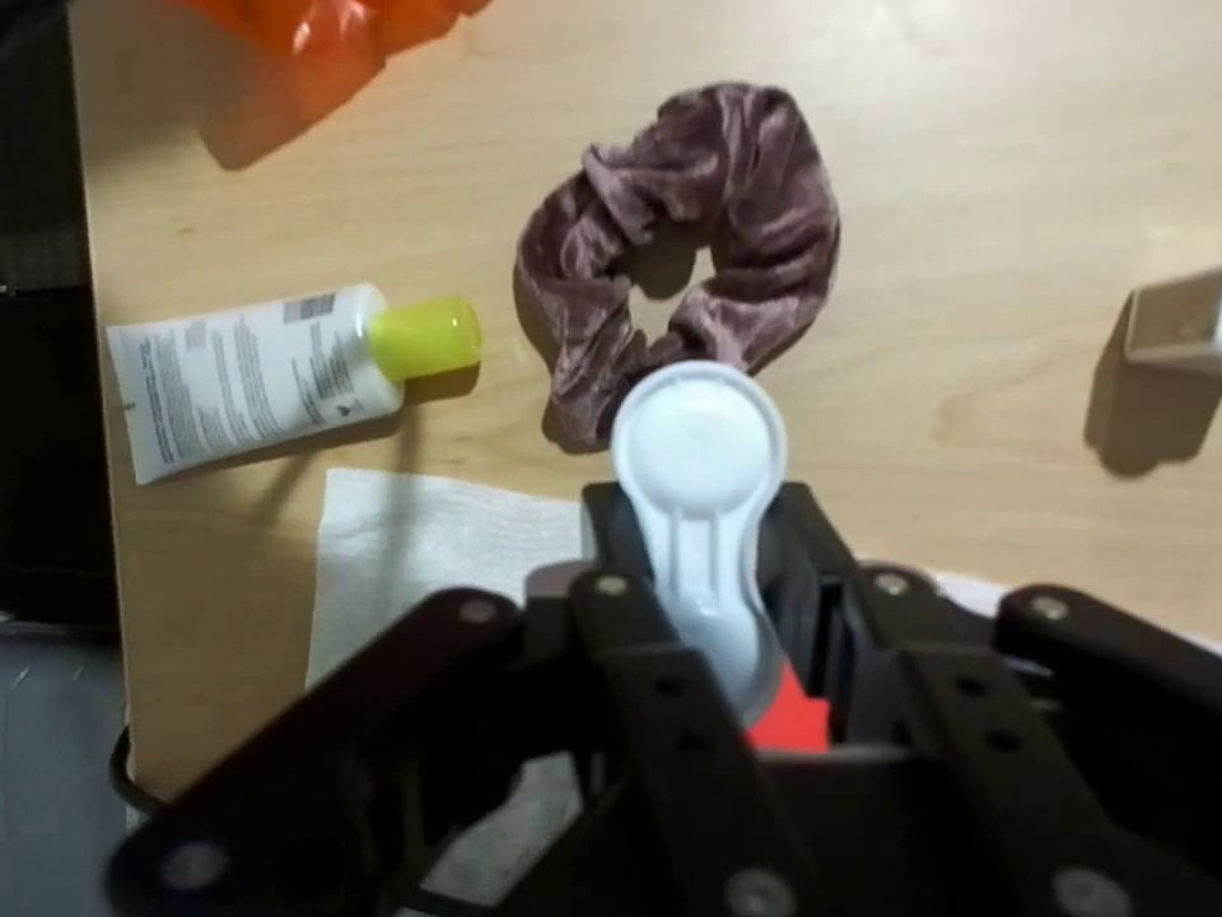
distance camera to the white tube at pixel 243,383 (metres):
0.29
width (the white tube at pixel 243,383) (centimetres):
4
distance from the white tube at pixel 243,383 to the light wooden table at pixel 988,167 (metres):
0.23
